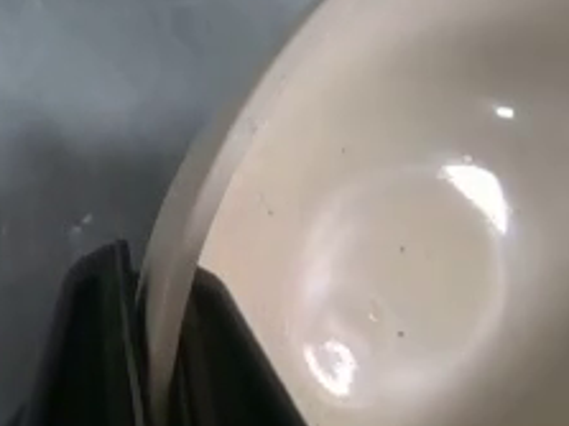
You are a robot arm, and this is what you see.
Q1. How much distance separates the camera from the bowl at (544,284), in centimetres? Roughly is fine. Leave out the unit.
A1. 18

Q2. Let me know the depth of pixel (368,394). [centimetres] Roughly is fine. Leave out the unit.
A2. 17

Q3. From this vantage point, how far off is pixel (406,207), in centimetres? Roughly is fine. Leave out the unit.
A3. 17

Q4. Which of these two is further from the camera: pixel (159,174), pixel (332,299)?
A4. pixel (159,174)

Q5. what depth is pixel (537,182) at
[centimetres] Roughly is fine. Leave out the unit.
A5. 18

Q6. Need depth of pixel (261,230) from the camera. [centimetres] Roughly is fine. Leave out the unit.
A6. 15

